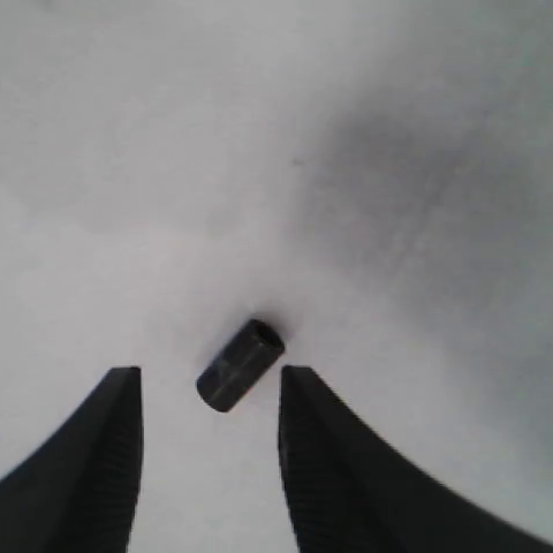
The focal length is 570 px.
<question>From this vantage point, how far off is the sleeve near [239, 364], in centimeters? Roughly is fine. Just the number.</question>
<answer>21</answer>
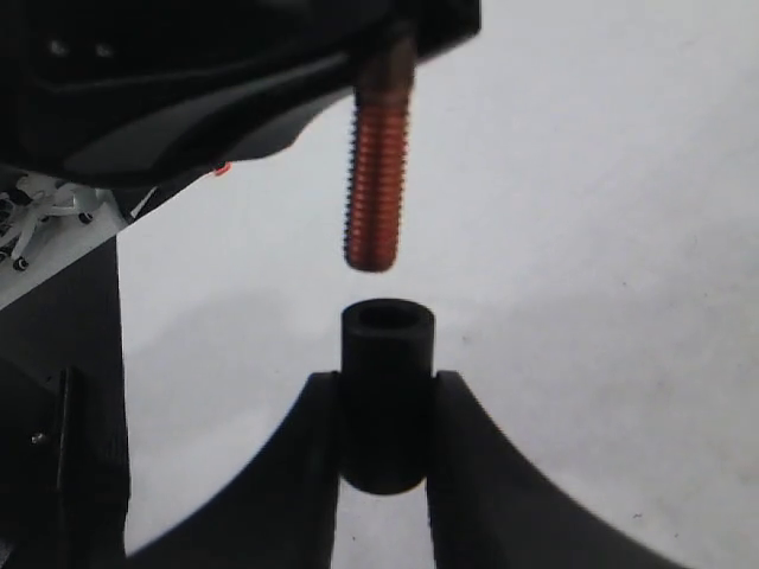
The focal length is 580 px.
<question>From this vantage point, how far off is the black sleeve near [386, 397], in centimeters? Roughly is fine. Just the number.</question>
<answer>10</answer>
